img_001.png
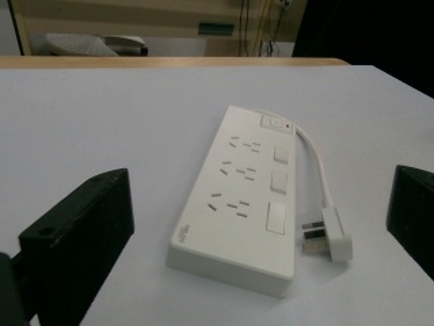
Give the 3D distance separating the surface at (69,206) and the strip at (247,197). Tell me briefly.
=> About 17.4 centimetres, straight-line.
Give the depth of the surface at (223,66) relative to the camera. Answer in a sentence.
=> I'd estimate 56.8 centimetres.
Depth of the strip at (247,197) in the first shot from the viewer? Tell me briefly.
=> Depth: 23.6 centimetres.
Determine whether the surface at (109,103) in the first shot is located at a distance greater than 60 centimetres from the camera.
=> no
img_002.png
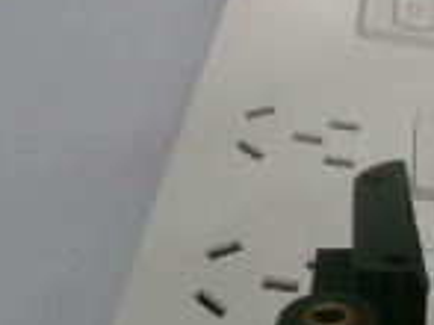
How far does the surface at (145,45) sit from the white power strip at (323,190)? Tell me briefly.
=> 9.9 centimetres
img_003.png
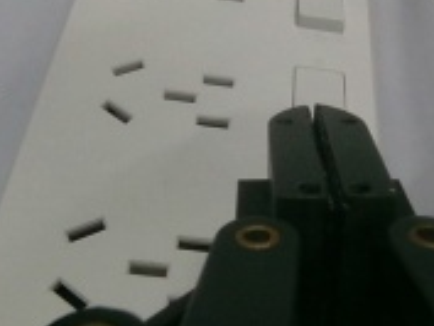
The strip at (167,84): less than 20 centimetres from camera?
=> yes
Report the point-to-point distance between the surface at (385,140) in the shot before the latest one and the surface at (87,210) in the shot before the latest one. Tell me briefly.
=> Estimated: 8.5 centimetres.
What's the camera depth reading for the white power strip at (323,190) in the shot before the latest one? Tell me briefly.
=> Approximately 15.8 centimetres.
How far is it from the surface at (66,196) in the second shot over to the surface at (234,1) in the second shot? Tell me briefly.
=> approx 7.7 centimetres
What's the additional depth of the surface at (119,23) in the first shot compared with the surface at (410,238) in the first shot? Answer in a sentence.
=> The gap is 133.4 centimetres.
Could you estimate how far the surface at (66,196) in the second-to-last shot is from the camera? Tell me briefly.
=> Depth: 19.2 centimetres.
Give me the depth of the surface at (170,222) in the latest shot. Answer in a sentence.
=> Its depth is about 11.6 centimetres.
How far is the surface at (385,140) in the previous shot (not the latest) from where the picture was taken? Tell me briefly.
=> Around 16.6 centimetres.
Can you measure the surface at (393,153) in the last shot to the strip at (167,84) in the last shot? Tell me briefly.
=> Roughly 7.0 centimetres in a straight line.
